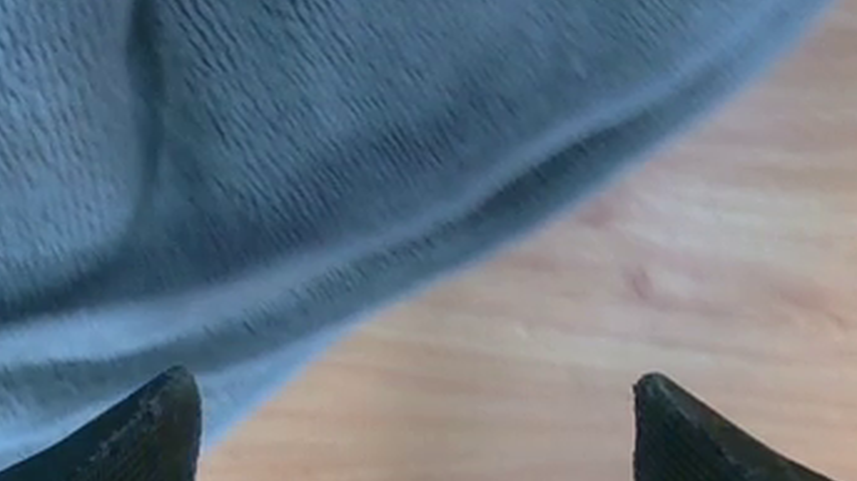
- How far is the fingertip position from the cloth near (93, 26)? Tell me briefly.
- 7.4 cm from the fingertips.
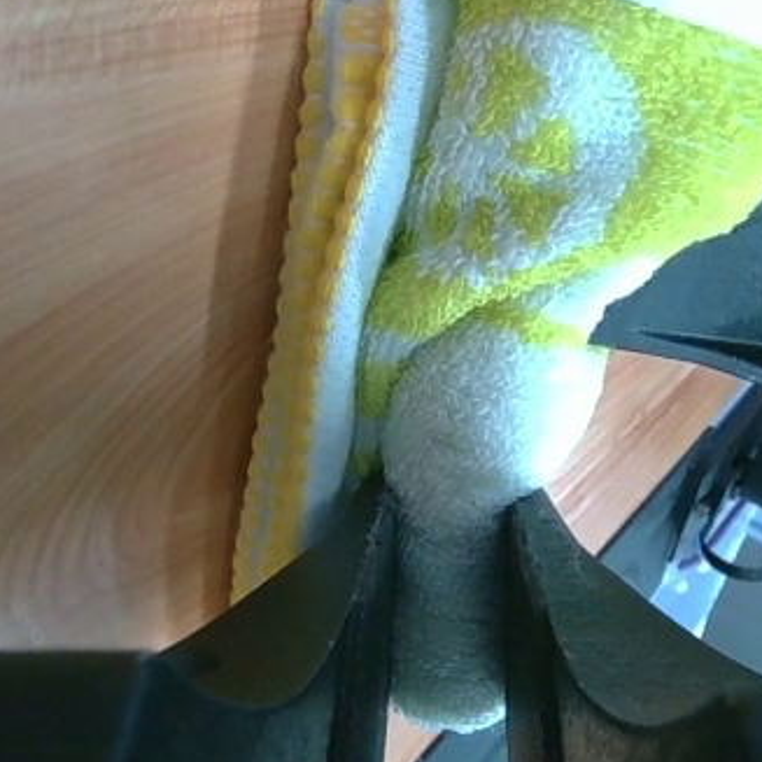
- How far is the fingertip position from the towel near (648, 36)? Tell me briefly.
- 7.9 cm from the fingertips.
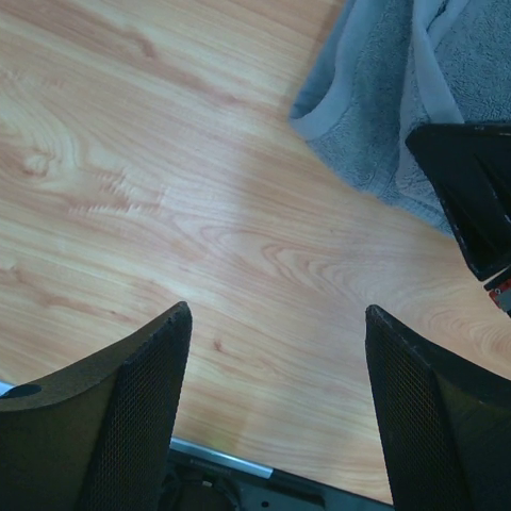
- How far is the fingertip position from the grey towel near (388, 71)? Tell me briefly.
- 16.9 cm from the fingertips.
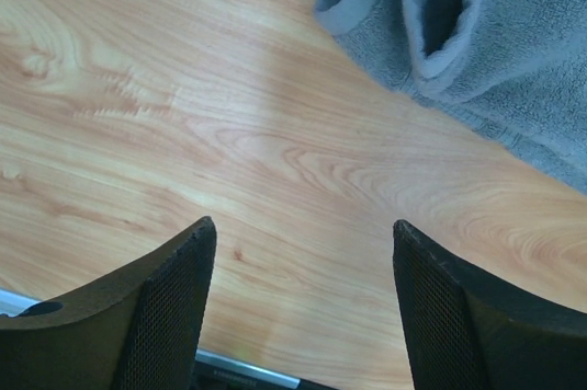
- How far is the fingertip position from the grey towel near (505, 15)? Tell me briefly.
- 16.6 cm from the fingertips.
